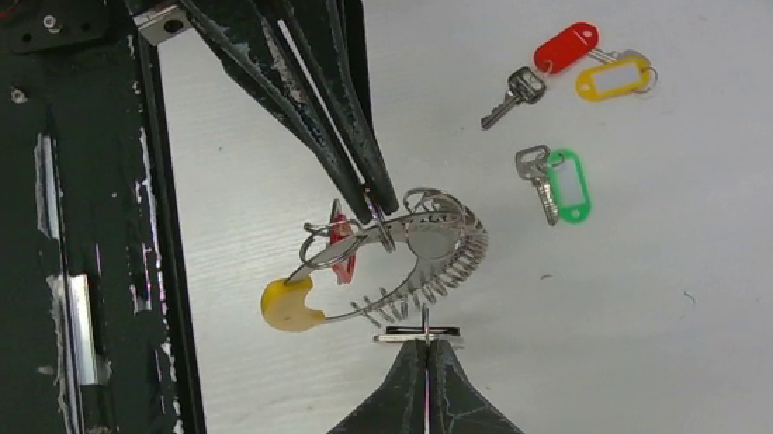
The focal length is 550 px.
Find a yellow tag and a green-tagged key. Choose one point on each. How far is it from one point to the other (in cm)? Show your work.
Yellow tag: at (627, 75), depth ~ 35.7 cm
Green-tagged key: at (565, 173), depth ~ 34.8 cm
Offset across the image ~ 7.9 cm
Depth offset = 35.7 - 34.8 = 0.9 cm
Distance = sqrt(offset across the image**2 + depth offset**2) = sqrt(7.9**2 + 0.9**2) = 8.0 cm
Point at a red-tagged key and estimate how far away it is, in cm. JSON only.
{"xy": [578, 40], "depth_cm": 35.9}
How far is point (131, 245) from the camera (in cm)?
34.7
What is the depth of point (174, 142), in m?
0.36
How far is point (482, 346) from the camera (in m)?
0.33
